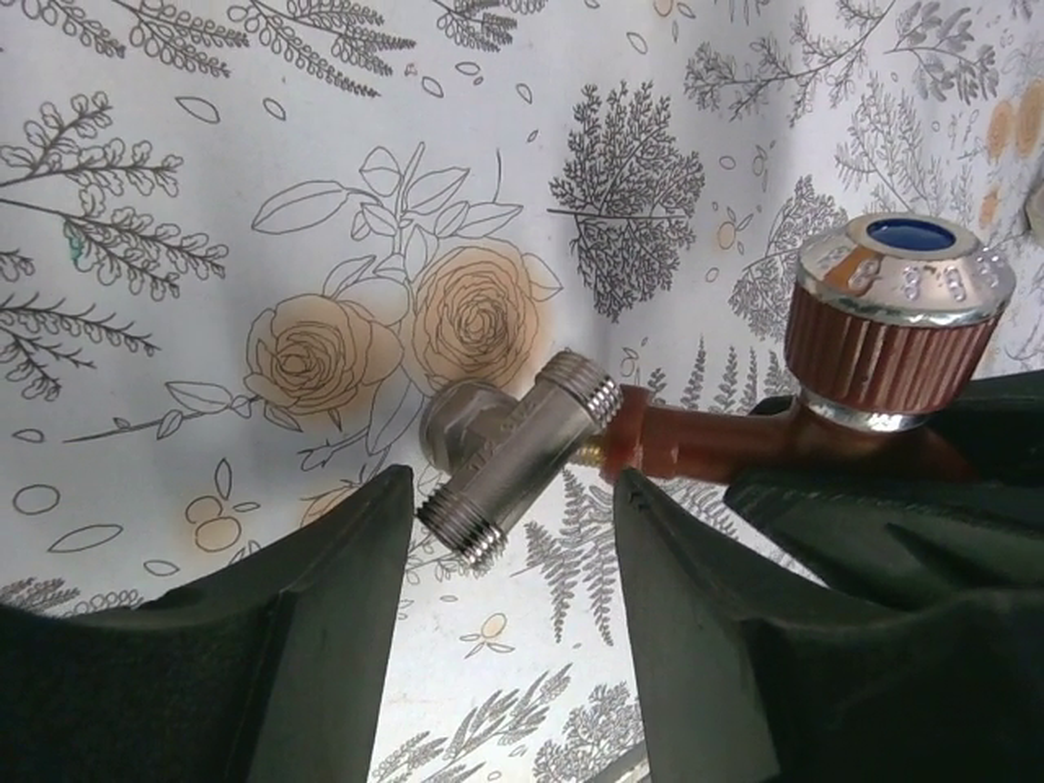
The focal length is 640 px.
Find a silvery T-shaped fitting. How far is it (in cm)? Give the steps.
Pixel: (527, 439)
Edges: (424, 524), (570, 352)
Size in pixels = √((570 − 424)² + (524 − 352)²) = 226 px
Actual size ≈ 5.1 cm
Depth = focal length × actual size ÷ size in pixels = 640 × 5.1 ÷ 226 = 14.4 cm
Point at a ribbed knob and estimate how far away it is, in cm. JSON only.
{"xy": [901, 300], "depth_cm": 11.3}
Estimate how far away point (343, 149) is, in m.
0.13
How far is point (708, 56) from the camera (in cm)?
18.1
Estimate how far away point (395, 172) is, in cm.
13.5
